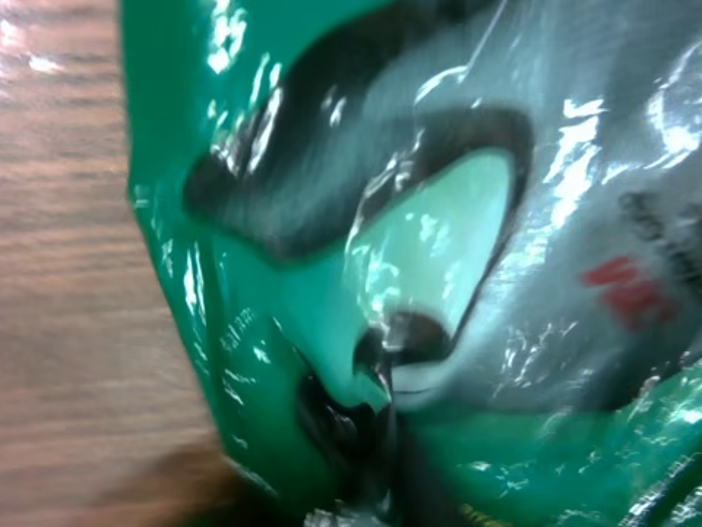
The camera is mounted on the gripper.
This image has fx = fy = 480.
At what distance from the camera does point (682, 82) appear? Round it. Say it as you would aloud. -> Seven centimetres
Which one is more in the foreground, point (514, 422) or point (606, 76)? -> Point (606, 76)
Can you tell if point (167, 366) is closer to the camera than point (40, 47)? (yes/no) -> No
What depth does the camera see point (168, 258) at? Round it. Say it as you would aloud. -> Seven centimetres
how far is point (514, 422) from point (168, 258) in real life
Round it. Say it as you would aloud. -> Seven centimetres
